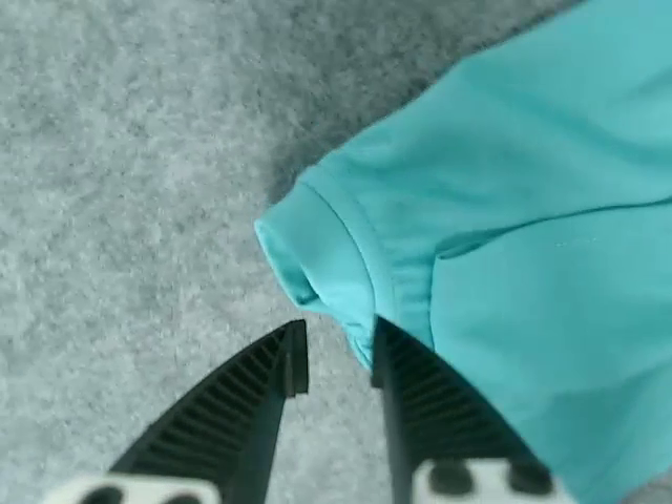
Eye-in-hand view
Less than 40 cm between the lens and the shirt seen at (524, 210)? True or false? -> true
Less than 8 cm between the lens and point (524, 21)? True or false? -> false
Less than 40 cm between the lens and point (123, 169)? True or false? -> true
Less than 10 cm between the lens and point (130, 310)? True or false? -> false
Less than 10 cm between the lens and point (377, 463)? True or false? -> false
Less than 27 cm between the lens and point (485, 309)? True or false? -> true
